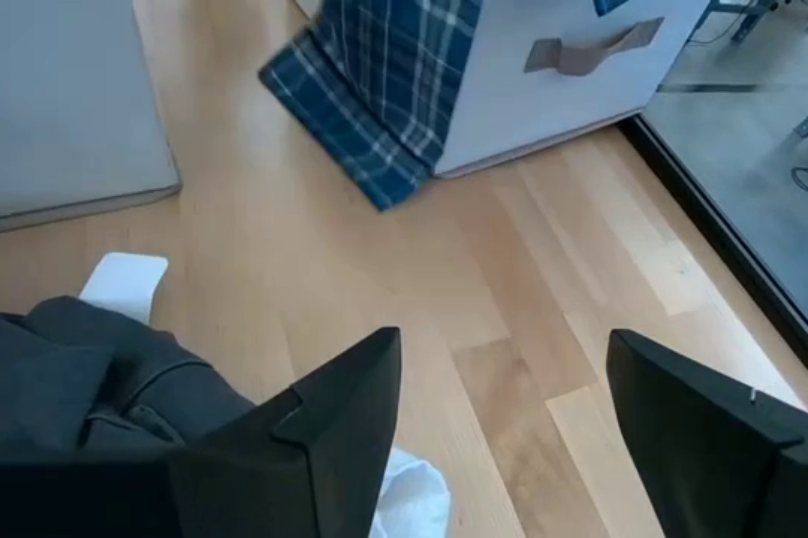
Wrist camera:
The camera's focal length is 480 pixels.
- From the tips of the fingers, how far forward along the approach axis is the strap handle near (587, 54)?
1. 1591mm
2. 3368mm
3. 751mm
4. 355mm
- 4. 355mm
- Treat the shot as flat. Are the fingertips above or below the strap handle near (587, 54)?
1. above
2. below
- 2. below
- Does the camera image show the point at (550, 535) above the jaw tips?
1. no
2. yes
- 1. no
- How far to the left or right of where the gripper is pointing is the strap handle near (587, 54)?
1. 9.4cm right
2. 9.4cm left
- 1. 9.4cm right
